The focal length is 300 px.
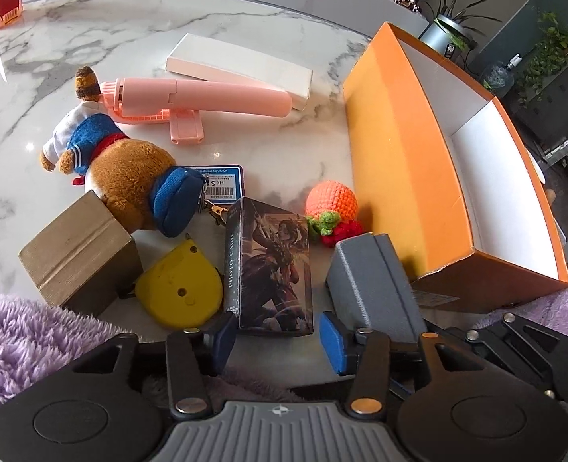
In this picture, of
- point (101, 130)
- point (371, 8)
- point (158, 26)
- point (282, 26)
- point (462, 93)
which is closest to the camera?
point (101, 130)

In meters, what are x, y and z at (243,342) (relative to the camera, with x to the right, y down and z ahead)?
(-0.028, 0.077, 0.195)

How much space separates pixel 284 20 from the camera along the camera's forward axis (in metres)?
0.420

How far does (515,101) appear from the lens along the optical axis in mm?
1899

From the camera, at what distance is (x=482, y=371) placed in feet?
0.202

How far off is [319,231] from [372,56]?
0.224 meters

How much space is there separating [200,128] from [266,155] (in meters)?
0.066

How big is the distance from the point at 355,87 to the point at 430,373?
0.336 metres

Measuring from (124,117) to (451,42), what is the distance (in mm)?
1838

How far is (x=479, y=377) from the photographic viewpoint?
0.059 metres

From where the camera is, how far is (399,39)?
297 mm

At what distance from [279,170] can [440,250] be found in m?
0.156

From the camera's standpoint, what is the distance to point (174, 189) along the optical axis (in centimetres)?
15.9

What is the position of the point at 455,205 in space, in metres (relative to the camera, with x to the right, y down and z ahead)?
(0.108, -0.017, 0.165)

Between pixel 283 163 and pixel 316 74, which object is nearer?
pixel 283 163

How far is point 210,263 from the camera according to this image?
0.620 ft

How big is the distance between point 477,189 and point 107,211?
0.442 m

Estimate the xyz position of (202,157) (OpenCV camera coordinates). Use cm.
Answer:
(-6.9, -6.4, 24.5)

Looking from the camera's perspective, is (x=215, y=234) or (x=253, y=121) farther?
(x=253, y=121)

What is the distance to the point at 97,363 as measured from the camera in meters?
0.070

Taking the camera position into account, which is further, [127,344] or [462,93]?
[462,93]

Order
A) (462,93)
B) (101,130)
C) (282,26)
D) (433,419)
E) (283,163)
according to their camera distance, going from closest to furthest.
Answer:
(433,419) → (101,130) → (283,163) → (462,93) → (282,26)

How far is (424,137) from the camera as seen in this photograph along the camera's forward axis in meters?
0.200
